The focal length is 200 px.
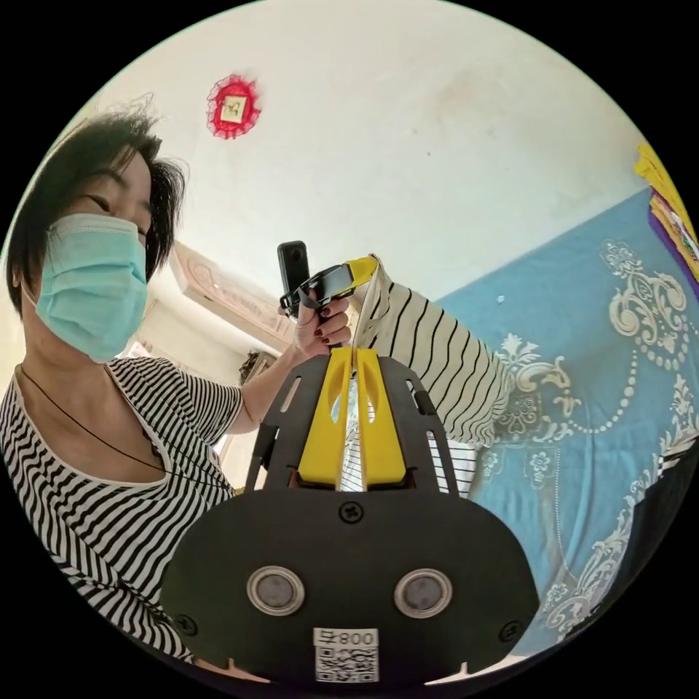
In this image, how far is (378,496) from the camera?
48 mm
